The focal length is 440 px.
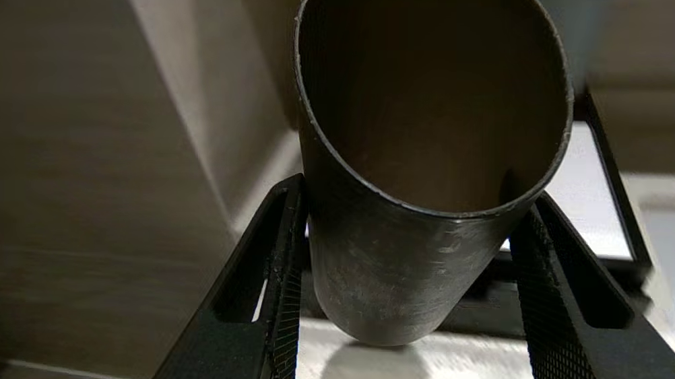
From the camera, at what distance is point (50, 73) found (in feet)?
0.885

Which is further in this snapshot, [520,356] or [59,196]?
[59,196]

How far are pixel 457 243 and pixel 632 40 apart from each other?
0.412m

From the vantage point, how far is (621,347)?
0.079m

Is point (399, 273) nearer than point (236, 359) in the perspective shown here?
No

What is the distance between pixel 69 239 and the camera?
0.389 metres

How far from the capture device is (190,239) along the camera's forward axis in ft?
1.145

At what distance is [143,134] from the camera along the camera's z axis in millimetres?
287

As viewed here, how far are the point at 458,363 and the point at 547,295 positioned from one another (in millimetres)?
178

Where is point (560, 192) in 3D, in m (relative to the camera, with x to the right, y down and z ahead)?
(0.138, 0.002, 0.261)

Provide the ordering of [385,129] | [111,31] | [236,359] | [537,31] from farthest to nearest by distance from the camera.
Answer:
[111,31] → [385,129] → [537,31] → [236,359]

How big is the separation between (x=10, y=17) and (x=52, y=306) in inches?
13.99

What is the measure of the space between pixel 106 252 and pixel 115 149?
13.1cm

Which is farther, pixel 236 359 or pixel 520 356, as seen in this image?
pixel 520 356

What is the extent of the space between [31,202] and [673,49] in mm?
568

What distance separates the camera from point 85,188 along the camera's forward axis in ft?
1.104

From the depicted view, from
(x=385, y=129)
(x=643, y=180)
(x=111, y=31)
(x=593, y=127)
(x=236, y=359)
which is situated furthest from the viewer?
(x=643, y=180)

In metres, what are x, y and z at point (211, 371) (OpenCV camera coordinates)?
(-0.023, 0.033, 0.079)

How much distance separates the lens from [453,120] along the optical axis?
0.145m

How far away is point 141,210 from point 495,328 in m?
0.264

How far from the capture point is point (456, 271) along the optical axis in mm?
107

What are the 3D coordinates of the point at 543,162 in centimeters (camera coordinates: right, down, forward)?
(4.9, -0.6, 10.1)

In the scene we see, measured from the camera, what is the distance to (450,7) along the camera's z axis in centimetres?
12.0
